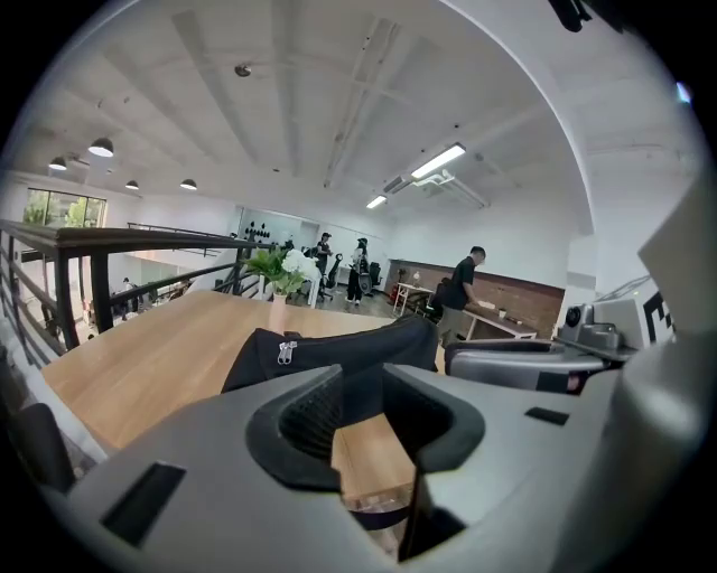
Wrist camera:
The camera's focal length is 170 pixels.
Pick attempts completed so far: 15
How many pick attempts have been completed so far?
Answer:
15 pick attempts
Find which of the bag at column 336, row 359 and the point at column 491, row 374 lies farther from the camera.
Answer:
The bag at column 336, row 359.
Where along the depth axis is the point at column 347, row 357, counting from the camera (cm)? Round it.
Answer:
28 cm.
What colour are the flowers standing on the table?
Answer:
The flowers are white.
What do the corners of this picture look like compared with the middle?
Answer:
Black, from the fisheye lens
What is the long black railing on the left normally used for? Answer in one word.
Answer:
Safety
